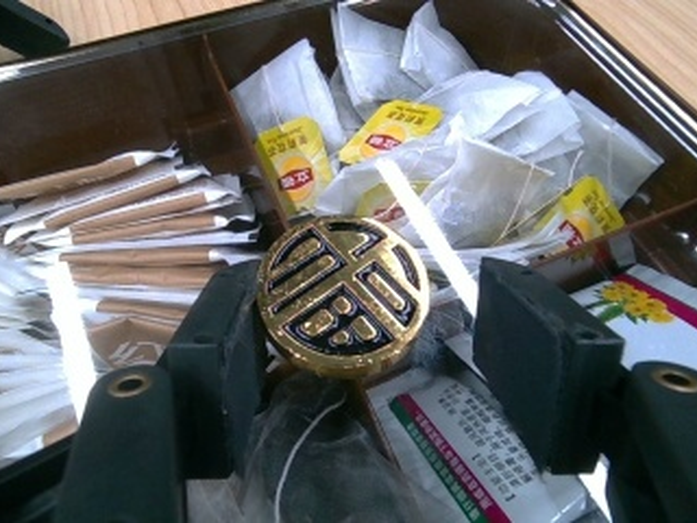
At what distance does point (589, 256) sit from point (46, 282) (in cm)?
15.4

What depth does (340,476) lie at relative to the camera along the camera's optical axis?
9.7 centimetres

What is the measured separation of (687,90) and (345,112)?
0.192 meters

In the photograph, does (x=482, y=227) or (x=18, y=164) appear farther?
(x=18, y=164)

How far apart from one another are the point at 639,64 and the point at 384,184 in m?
0.096

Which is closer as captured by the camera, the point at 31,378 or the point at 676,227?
the point at 31,378

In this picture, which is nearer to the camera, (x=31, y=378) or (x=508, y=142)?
(x=31, y=378)

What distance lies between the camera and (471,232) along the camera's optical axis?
0.481ft

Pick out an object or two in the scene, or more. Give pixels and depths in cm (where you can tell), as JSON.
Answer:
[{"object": "tray", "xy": [665, 120], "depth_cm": 15.2}, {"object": "round gold-and-black knob", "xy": [343, 295]}]

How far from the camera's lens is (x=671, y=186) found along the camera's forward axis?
0.510 feet

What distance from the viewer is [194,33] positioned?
0.540 feet

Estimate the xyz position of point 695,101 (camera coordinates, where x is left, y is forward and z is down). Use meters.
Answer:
(-0.175, 0.244, -0.081)

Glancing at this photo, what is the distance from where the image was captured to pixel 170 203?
0.151 metres

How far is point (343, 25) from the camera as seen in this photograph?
178 mm

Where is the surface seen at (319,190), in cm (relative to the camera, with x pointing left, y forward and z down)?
(1.0, 16.3, -2.4)

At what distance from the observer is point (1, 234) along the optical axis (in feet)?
0.480

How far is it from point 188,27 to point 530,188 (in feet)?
0.422

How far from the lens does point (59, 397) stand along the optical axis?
0.106 m
